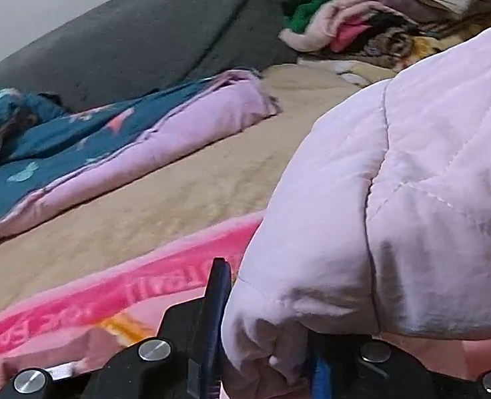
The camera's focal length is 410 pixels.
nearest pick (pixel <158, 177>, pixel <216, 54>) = pixel <158, 177>
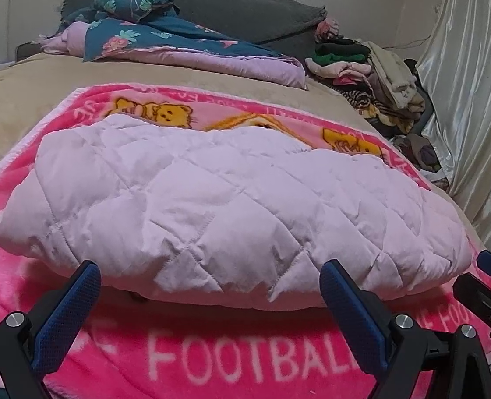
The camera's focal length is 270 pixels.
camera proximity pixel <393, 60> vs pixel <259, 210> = pixel <259, 210>
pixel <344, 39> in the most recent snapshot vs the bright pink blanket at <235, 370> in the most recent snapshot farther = pixel <344, 39> in the most recent snapshot
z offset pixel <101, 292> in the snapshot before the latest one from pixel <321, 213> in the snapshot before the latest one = 54.5 cm
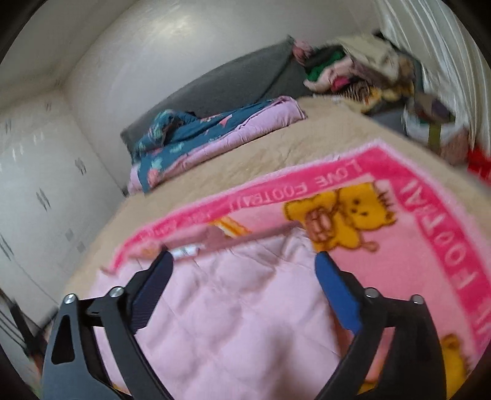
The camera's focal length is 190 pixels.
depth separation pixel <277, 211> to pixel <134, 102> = 135.1 cm
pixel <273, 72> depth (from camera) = 143.0 cm
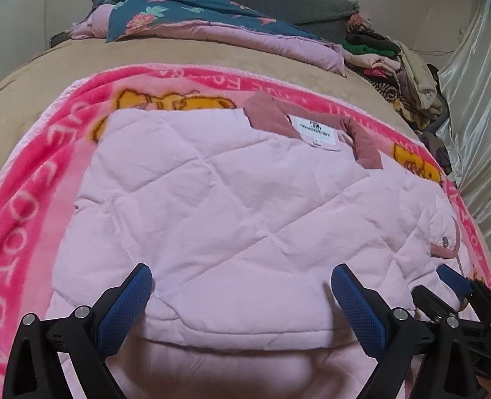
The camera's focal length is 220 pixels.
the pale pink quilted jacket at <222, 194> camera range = 13.7 cm
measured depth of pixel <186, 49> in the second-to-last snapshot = 145.6 cm
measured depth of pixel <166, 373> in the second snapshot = 18.7 cm
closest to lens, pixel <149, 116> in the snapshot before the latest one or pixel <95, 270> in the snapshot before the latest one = pixel <95, 270> in the snapshot before the latest one
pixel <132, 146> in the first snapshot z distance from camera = 119.2 cm
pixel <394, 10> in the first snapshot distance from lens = 132.7 cm
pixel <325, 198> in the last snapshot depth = 15.1 cm
